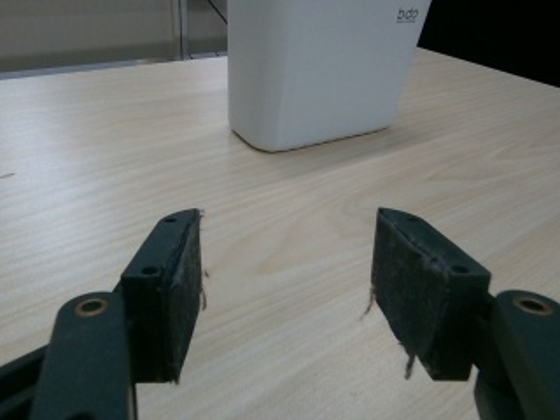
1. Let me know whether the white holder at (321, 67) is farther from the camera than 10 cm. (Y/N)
Y
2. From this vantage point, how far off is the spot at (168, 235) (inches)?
3.3
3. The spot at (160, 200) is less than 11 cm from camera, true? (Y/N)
N
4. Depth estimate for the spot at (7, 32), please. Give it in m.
1.225
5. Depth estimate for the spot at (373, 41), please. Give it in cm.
27.0
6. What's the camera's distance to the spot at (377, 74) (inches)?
11.5
